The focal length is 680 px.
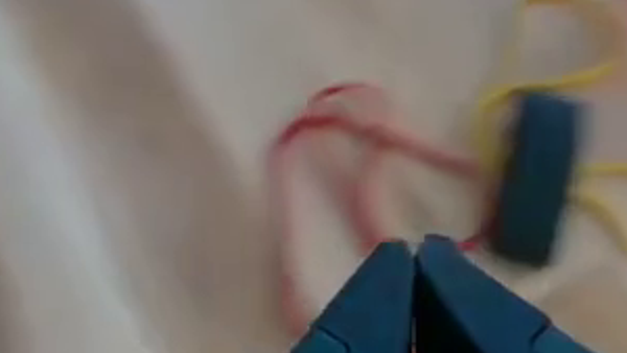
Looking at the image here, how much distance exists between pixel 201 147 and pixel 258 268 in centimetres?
4.4

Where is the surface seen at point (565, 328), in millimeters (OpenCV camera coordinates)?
(71, 43, 188)

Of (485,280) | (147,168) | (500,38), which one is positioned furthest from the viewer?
(500,38)

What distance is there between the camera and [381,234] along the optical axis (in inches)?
7.91

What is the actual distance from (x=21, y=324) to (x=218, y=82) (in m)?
0.09

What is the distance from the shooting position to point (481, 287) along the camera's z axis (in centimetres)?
8.3

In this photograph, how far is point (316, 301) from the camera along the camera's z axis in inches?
7.53

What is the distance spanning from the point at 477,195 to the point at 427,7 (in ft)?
0.25

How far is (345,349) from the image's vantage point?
0.07 m

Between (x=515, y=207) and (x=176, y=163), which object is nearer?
(x=515, y=207)

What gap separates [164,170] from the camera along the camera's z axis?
21.1 cm

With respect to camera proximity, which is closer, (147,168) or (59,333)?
(59,333)

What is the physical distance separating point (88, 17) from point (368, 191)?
11.7cm

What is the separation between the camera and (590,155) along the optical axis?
0.702ft

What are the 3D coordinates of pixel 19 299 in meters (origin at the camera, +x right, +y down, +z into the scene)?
(-0.080, 0.034, 0.192)

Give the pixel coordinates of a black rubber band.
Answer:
[529,176]

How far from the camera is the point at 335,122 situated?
8.58 inches

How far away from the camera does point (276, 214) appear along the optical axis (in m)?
0.20
